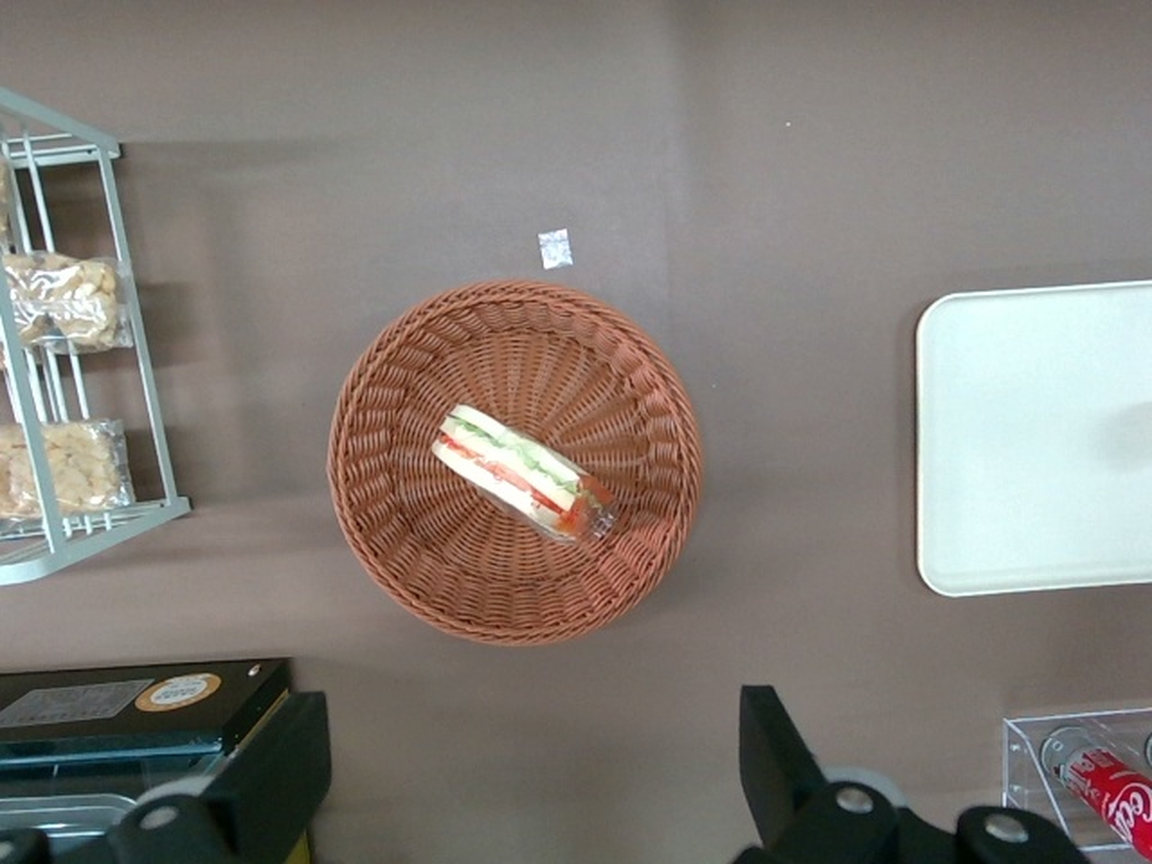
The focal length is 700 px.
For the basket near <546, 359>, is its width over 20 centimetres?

Yes.

